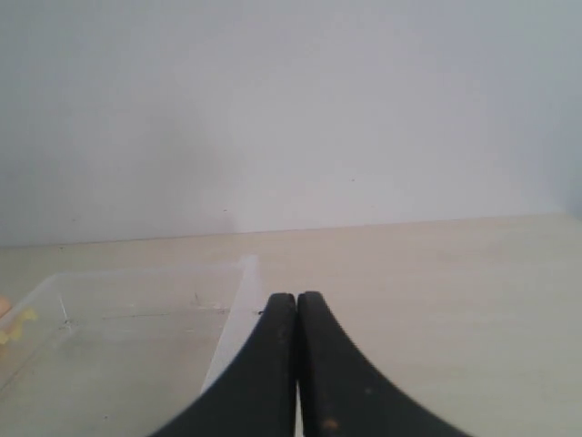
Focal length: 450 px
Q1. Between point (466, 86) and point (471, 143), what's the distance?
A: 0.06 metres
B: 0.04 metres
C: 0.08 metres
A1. C: 0.08 metres

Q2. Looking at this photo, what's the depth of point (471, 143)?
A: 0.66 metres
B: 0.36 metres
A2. A: 0.66 metres

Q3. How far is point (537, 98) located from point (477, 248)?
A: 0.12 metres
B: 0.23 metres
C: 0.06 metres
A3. B: 0.23 metres

